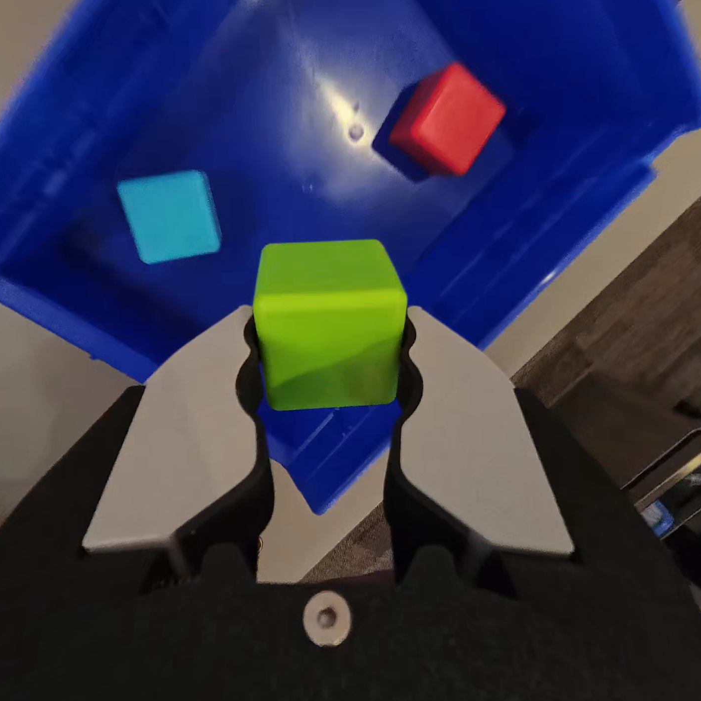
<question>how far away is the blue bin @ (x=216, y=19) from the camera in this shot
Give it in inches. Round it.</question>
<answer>~8 in.</answer>
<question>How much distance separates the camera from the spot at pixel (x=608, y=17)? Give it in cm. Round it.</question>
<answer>~18 cm.</answer>
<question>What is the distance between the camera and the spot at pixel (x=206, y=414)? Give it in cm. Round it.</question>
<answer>~8 cm.</answer>
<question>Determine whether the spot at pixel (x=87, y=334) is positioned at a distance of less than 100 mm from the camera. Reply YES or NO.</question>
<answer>NO.</answer>
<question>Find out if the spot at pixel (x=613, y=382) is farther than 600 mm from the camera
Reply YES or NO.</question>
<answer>YES.</answer>
